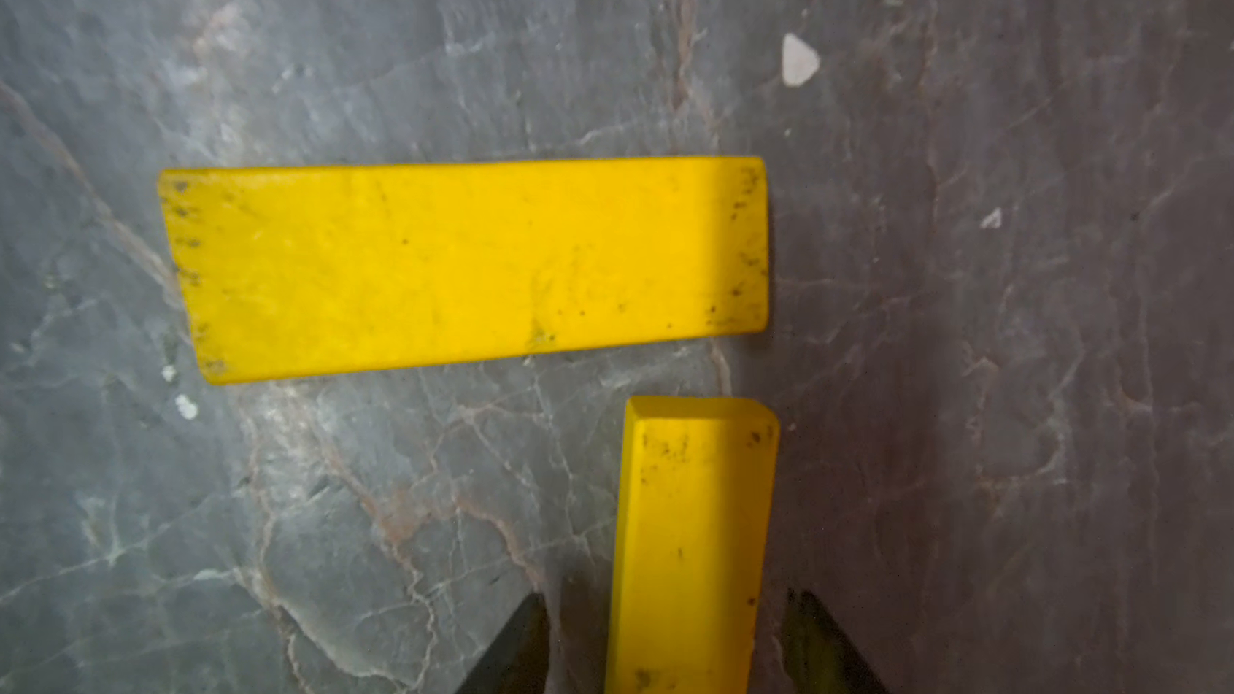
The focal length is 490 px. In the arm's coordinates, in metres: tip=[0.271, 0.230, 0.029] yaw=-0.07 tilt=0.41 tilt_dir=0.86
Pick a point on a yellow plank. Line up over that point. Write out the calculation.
Yellow plank: at (689, 560)
Going straight down, the gripper lands at: (665, 625)
Offset right in the picture ≈ 0.003 m
Offset up in the picture ≈ 0.016 m
Picture right, in the arm's axes = (cos(yaw), sin(yaw)) = (cos(-0.07), sin(-0.07)) = (0.998, -0.070)
Picture up, in the arm's axes = (-sin(yaw), cos(yaw)) = (0.070, 0.998)
Move = offset right × picture right + offset up × picture up = 0.003 × (0.998, -0.070) + 0.016 × (0.070, 0.998) = (0.004, 0.016) m
New position = tip + move = (0.271, 0.230) + (0.004, 0.016) = (0.275, 0.246) m
Distance to move = √(0.004² + 0.016²) = 0.016 m
Lined up before the move (within 0.02 m)? 0.016 < 0.02, so yes
